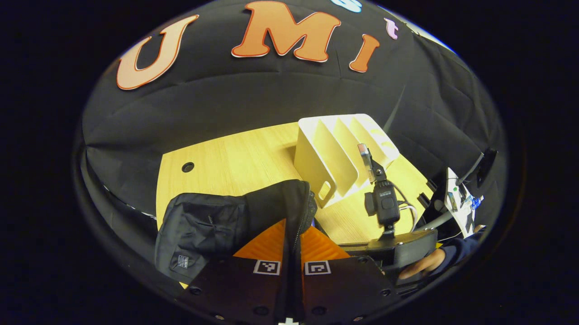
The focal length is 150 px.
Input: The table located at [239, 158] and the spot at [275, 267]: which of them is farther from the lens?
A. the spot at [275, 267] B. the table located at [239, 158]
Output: B
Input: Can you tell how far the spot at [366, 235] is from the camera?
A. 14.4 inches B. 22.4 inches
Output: A
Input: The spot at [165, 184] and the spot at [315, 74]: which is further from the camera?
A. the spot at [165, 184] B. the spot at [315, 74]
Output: B
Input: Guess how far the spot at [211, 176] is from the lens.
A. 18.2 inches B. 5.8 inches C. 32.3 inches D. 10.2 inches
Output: A
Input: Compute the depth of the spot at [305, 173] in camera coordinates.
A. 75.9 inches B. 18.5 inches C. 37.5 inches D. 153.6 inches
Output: B
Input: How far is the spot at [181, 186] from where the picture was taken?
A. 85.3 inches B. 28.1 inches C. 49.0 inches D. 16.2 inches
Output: D
